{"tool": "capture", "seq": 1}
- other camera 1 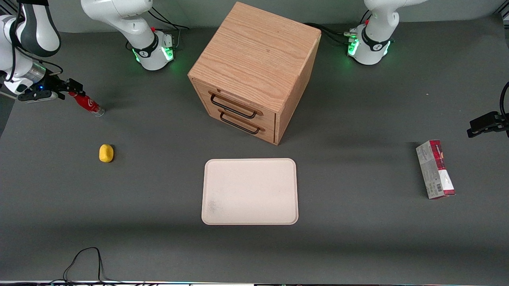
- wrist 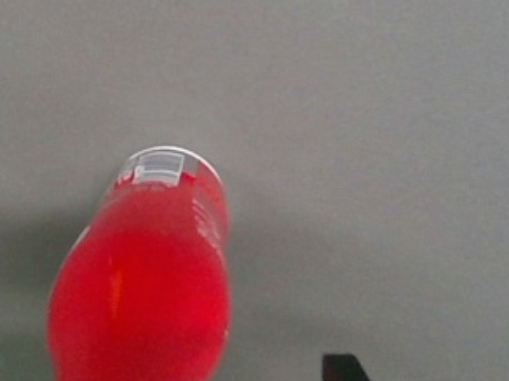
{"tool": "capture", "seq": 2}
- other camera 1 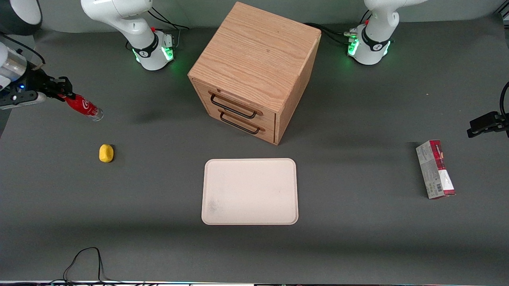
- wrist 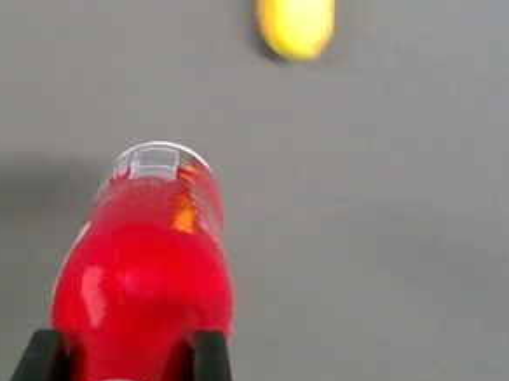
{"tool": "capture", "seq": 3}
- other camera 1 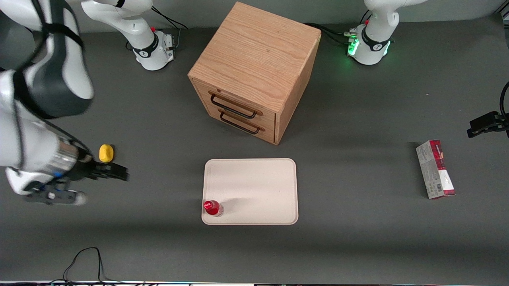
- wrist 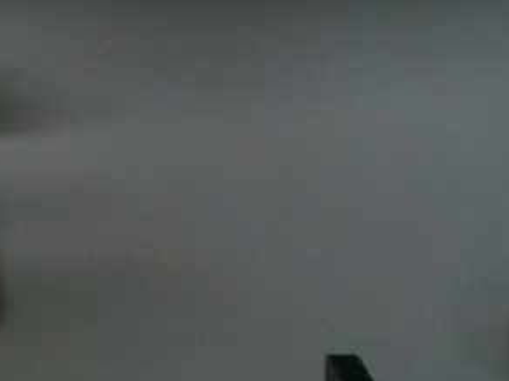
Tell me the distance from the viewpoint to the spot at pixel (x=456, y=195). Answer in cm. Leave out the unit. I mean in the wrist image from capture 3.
52.5
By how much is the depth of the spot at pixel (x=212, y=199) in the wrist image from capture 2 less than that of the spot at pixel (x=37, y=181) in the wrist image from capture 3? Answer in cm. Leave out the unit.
27.5
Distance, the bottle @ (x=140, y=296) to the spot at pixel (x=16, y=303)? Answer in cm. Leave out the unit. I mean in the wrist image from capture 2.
42.2
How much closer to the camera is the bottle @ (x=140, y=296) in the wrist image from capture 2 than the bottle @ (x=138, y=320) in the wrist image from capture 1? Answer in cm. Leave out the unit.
2.2
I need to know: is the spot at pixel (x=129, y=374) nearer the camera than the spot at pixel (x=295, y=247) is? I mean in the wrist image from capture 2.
yep
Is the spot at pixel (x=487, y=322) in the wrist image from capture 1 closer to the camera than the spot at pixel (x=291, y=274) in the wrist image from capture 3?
yep
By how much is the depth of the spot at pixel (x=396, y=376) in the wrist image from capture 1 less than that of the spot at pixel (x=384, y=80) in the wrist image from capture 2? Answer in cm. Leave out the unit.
16.6
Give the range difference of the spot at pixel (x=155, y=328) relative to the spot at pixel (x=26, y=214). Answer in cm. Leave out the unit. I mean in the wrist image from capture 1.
-12.6
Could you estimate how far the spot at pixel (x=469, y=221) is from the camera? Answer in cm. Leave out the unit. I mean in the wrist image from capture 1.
31.4
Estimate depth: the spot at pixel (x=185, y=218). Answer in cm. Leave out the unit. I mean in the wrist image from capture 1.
21.0
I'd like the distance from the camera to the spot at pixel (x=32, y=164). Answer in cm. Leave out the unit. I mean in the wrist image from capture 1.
28.8
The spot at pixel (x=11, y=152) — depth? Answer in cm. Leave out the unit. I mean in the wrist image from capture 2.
48.6
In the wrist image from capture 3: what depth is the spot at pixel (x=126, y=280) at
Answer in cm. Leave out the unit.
52.0
